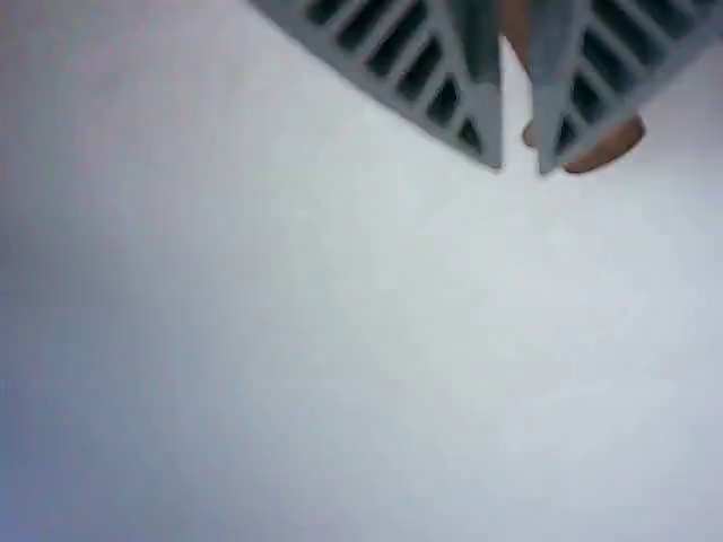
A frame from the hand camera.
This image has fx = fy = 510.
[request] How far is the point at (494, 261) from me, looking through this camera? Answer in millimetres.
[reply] The depth is 207 millimetres.
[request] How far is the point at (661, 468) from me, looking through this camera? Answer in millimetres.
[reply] The depth is 180 millimetres.
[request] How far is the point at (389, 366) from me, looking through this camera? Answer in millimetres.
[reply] The depth is 181 millimetres.
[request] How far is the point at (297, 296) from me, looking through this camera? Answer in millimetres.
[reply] The depth is 187 millimetres.
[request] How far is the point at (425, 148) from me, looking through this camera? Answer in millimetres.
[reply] The depth is 228 millimetres.
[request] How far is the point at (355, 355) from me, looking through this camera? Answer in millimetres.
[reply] The depth is 180 millimetres.
